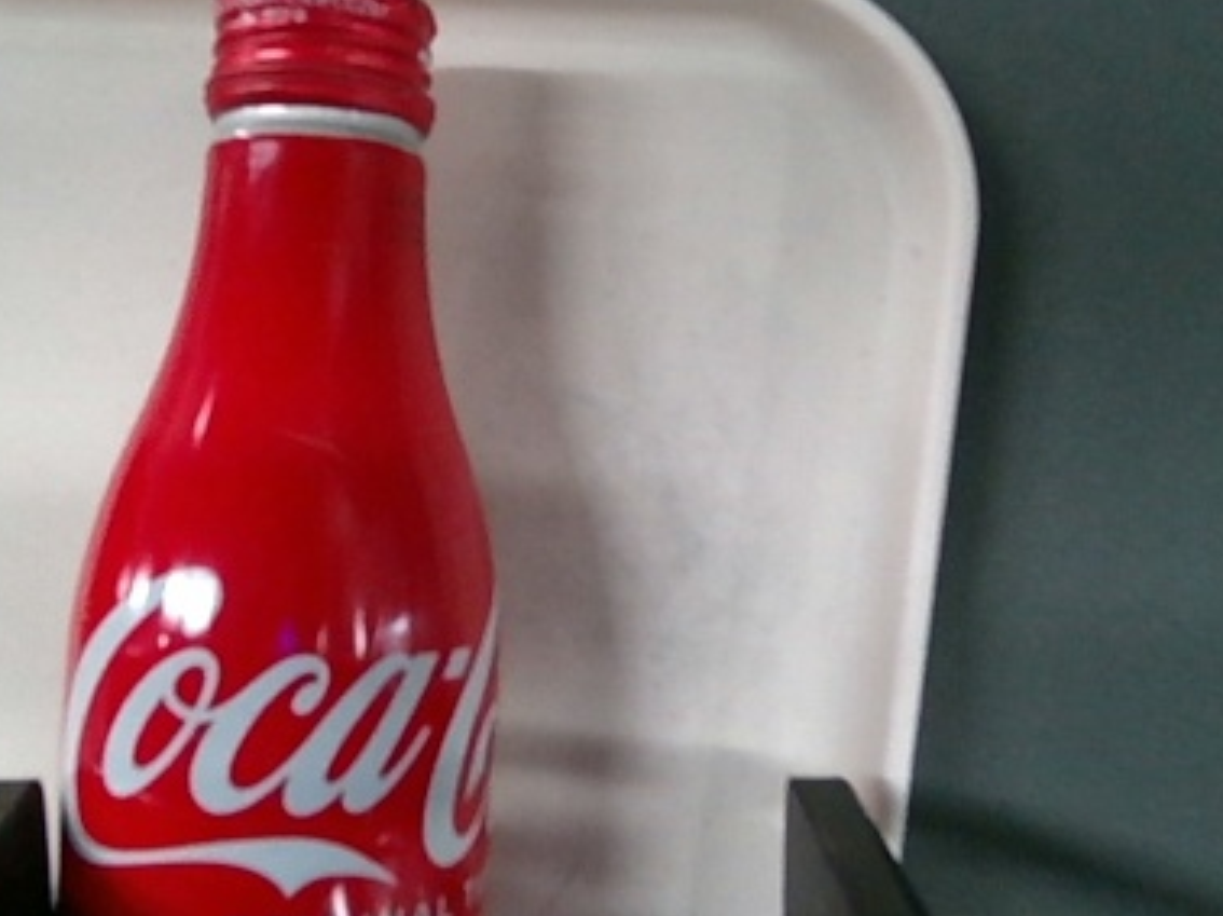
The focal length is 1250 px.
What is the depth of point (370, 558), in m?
0.14
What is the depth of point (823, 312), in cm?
17.5
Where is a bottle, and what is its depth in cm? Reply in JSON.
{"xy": [286, 648], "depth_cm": 13.1}
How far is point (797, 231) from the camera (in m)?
0.18
